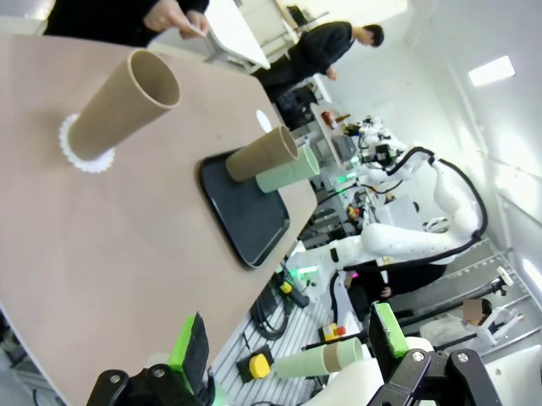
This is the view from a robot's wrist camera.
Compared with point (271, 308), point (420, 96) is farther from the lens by 3925 mm.
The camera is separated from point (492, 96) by 2785 mm.
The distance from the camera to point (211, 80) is 834 mm.
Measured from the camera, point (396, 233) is 1022 mm away.
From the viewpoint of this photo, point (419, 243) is 993 mm away.
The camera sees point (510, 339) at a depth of 2226 mm.
